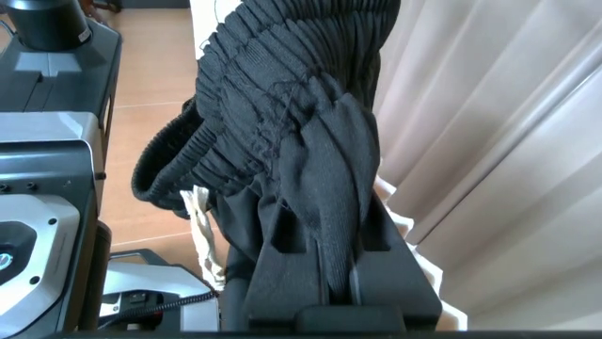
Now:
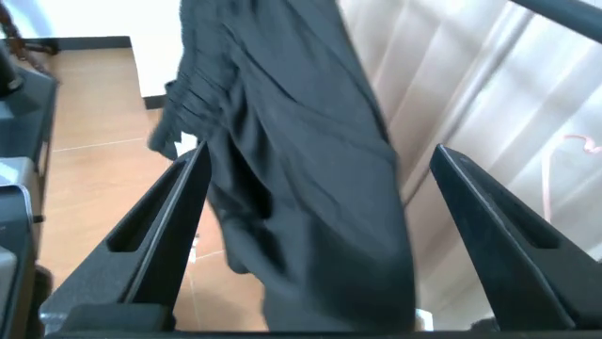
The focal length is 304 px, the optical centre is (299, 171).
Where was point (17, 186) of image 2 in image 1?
[83, 141]
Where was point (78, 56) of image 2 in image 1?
[140, 16]
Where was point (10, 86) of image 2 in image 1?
[80, 38]
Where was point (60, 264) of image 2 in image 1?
[115, 214]
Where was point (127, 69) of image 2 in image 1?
[184, 30]
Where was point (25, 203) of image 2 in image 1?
[91, 160]
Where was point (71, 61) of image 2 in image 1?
[132, 20]
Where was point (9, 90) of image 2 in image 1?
[79, 42]
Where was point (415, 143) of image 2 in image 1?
[484, 132]
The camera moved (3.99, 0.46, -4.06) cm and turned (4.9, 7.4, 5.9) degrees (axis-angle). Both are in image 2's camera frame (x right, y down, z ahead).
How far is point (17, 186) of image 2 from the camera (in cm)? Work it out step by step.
Same point in image 1: (83, 141)
Lens distortion: too large to triangulate
Depth by eye: about 37.3 cm
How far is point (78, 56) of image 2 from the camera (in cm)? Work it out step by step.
Same point in image 1: (140, 16)
Lens distortion: small
Corrected for the turn = (140, 16) rotated by (-4.9, -7.4, -5.9) degrees = (79, 56)
Disparity in x = 79 - 78 = 1 px, too small to triangulate
Depth by eye: about 202.9 cm
